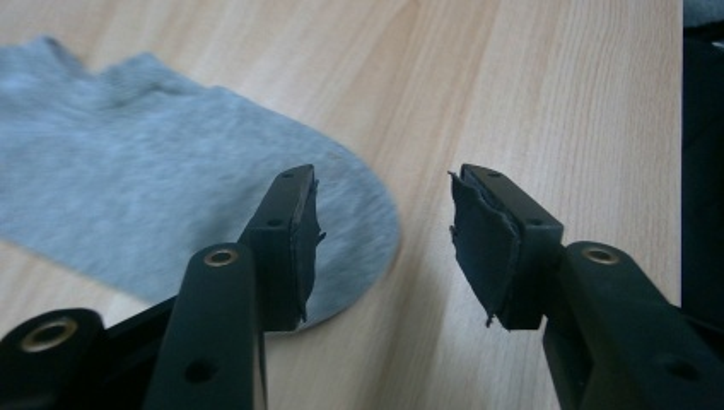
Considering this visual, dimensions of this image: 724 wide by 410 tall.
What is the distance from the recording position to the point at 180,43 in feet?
0.55

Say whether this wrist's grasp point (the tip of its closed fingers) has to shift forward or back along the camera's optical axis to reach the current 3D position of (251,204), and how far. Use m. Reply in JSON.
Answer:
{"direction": "forward", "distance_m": 0.024}

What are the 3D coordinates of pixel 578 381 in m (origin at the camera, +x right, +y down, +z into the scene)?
(0.036, 0.029, 0.061)

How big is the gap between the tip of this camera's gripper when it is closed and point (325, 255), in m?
0.03

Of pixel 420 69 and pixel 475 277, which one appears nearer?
pixel 475 277

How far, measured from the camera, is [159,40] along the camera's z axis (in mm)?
170

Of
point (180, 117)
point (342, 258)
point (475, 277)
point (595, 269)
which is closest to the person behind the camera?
point (595, 269)

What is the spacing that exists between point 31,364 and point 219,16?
170 millimetres

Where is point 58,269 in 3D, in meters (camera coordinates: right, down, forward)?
(-0.104, 0.022, 0.126)

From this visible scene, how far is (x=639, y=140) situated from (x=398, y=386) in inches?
5.22

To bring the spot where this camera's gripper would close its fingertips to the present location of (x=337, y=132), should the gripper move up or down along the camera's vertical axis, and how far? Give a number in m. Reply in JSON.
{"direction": "up", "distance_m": 0.031}

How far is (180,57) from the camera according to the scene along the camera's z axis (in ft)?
0.54

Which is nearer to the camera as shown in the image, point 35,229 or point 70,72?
point 35,229

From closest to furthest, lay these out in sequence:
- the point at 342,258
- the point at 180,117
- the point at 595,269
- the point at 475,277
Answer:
the point at 595,269
the point at 475,277
the point at 342,258
the point at 180,117

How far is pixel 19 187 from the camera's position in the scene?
0.14 m

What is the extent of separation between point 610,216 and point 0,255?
0.22 metres

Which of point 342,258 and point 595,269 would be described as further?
point 342,258

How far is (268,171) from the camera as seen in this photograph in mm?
141

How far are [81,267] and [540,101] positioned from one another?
7.29 inches

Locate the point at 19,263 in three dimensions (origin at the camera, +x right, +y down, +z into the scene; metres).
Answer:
(-0.118, 0.020, 0.127)

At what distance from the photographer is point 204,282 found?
63 millimetres

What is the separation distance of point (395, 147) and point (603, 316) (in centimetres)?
10.1

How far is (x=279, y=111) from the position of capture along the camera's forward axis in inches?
6.02

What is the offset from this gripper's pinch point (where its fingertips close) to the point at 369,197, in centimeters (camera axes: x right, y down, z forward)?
(-0.7, -0.5, 2.5)

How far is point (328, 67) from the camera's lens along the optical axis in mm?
162

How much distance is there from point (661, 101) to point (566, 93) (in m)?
0.04

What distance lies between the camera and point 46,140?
0.15 meters
